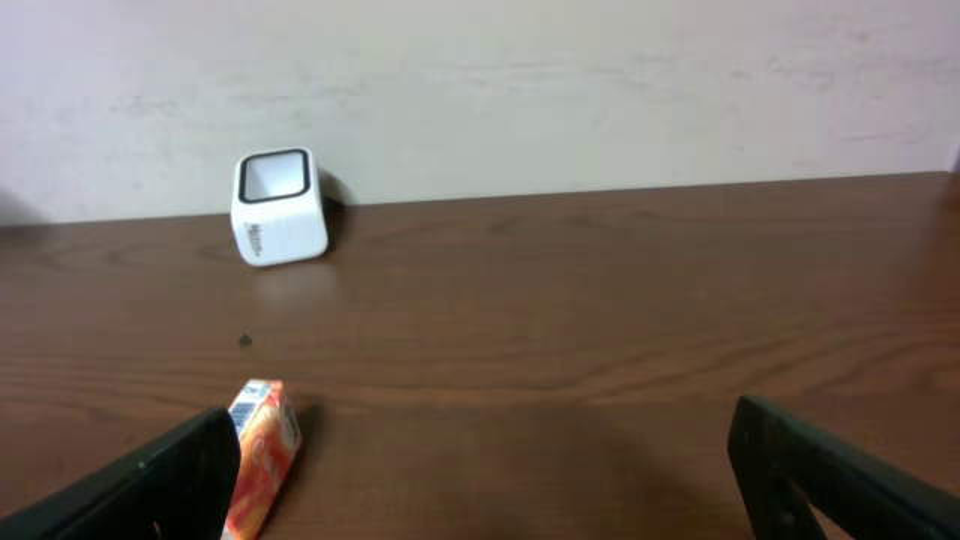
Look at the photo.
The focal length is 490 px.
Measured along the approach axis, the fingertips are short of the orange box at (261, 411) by 5.1 inches.
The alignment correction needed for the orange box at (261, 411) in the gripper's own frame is 4.5 inches to the left and 4.1 inches down.
